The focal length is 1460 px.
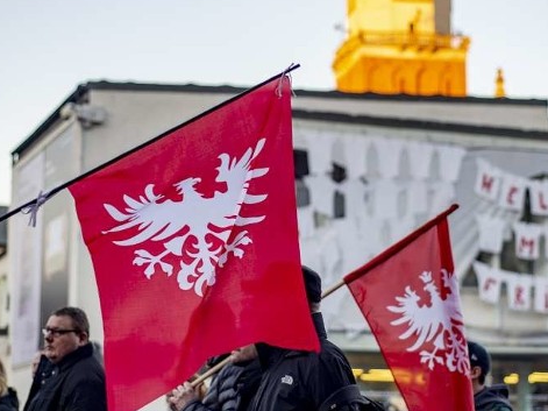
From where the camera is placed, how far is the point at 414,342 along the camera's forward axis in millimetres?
8633

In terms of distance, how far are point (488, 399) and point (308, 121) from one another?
24.1 metres

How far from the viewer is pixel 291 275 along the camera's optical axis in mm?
6277

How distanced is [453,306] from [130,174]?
2943 millimetres

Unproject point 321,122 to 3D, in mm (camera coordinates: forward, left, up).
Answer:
(33150, -1082, 1874)

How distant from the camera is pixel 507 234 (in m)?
34.8

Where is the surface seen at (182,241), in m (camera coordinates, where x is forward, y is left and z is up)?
(6.48, 0.41, -0.16)

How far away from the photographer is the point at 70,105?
3226cm

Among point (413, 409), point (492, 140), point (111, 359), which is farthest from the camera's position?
point (492, 140)

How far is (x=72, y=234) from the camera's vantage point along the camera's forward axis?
32.8 meters

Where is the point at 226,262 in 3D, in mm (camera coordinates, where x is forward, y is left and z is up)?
(6400, 209, -250)

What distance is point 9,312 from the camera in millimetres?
40252

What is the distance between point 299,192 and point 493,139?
5.59 metres

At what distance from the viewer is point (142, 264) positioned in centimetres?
648

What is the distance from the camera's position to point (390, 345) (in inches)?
335

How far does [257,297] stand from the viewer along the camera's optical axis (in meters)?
6.27

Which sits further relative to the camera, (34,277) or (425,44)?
(425,44)

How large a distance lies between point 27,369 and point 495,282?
38.5ft

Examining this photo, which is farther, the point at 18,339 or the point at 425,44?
the point at 425,44

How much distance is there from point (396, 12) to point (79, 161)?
164 feet

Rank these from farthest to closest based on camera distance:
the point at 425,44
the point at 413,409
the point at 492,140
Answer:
the point at 425,44 → the point at 492,140 → the point at 413,409

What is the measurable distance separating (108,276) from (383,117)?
28.2 metres
